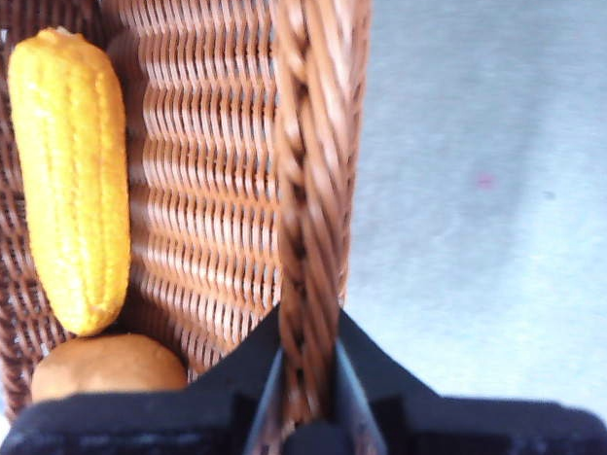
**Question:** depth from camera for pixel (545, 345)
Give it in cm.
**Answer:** Roughly 27.5 cm.

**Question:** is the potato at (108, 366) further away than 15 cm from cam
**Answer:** Yes.

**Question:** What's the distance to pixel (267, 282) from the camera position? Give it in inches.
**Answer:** Roughly 7.0 in.

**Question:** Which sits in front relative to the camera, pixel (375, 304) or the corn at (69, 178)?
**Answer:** The corn at (69, 178).

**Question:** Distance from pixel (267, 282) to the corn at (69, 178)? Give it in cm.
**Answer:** Roughly 9.6 cm.

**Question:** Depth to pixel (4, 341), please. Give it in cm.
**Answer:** Roughly 21.5 cm.

